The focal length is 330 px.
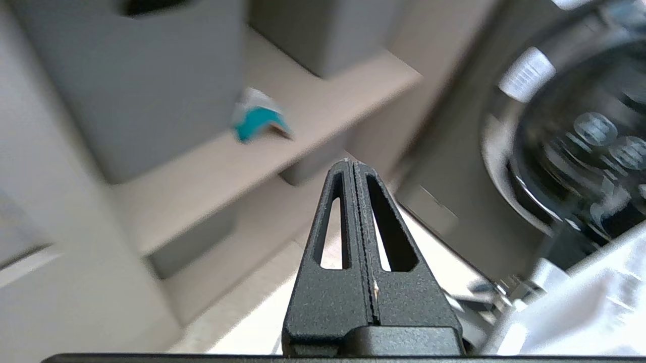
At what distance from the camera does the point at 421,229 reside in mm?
1078

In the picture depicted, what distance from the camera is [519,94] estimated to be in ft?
2.267

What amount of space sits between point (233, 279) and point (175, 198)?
0.436m

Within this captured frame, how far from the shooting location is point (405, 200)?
3.668ft

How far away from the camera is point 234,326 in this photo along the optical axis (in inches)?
33.35

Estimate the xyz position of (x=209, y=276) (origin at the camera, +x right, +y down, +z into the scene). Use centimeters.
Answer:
(-30.9, 24.4, 88.0)

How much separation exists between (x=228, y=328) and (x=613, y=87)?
97.5 centimetres

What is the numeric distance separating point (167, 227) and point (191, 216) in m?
0.037

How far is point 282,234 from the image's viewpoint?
99.4 centimetres

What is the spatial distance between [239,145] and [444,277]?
0.732 m

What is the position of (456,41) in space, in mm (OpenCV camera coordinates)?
(305, -334, 750)

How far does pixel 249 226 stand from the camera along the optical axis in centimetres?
98.6

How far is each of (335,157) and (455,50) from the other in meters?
0.469

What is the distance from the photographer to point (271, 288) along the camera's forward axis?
92.7cm

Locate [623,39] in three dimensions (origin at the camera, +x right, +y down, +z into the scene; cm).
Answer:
(49.7, -24.3, 54.0)

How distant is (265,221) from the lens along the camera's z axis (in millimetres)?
1009

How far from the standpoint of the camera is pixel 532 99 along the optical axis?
0.678 metres
